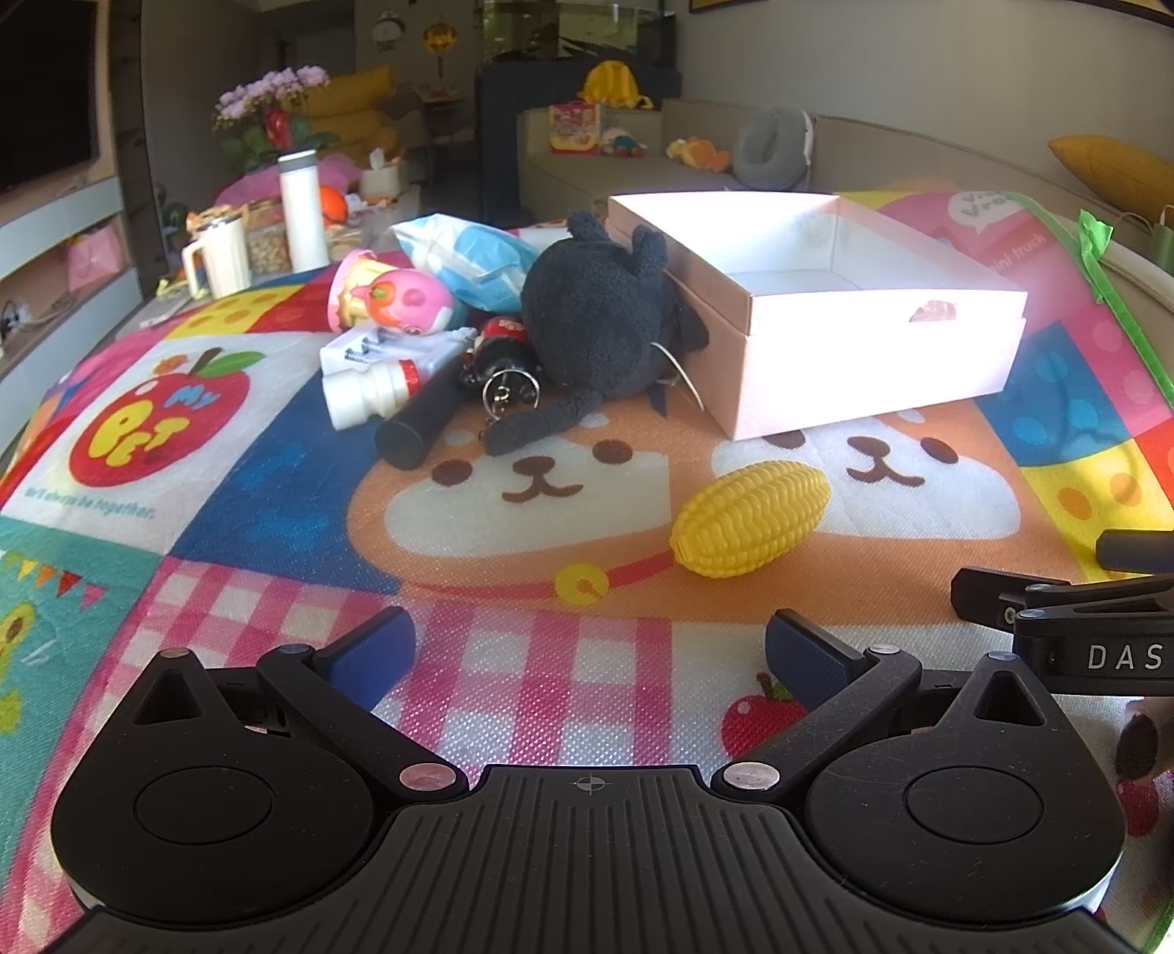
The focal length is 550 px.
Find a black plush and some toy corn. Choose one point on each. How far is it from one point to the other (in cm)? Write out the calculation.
Black plush: pixel (602, 323), depth: about 21.7 cm
Toy corn: pixel (749, 527), depth: about 15.8 cm
Offset in the image plane: about 8.8 cm
Depth offset = 21.7 - 15.8 = 5.9 cm
Distance = sqrt(offset in the image plane^2 + depth offset^2) = sqrt(8.8^2 + 5.9^2) = 10.6 cm
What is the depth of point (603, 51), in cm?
208.0
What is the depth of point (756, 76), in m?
1.64
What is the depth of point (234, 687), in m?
0.08
